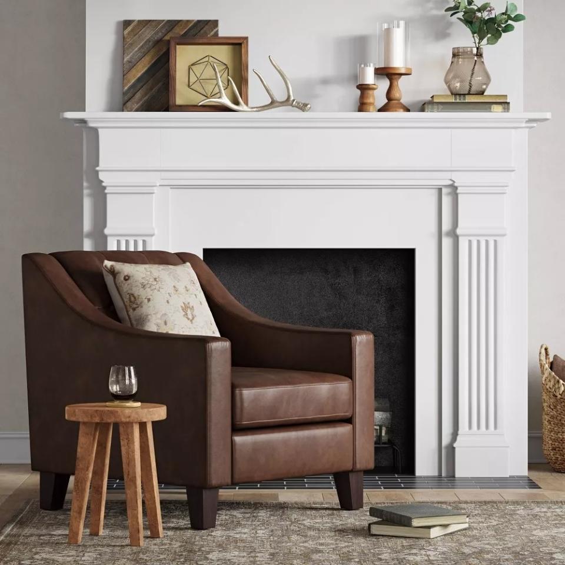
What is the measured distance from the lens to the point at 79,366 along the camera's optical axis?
5612 millimetres

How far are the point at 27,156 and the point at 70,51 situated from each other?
0.54 meters

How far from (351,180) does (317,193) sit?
0.52ft

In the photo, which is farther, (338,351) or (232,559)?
(338,351)

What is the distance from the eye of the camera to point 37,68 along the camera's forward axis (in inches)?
319

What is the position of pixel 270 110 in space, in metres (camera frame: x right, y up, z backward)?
(-0.05, 0.74, -7.39)

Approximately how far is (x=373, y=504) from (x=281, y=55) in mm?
2294

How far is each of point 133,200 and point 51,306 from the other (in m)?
1.59

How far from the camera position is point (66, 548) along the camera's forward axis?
4847 millimetres

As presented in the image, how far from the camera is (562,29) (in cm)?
817

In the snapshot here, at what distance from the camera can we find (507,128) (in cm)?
724

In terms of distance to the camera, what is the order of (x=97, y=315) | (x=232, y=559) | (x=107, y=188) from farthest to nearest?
(x=107, y=188)
(x=97, y=315)
(x=232, y=559)

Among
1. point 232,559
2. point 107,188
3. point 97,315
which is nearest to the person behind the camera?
point 232,559

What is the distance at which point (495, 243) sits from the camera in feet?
23.8

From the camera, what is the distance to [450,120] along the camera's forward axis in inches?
284

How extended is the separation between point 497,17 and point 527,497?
6.93 ft

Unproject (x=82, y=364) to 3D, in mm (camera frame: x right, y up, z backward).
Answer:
(-653, -266, -5594)

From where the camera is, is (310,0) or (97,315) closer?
(97,315)

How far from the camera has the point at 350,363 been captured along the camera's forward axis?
18.9 feet

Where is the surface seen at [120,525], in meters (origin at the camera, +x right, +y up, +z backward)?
(-0.51, -0.76, -5.36)

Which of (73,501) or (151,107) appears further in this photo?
(151,107)

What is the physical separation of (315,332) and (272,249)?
5.35ft

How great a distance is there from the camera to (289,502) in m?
6.01
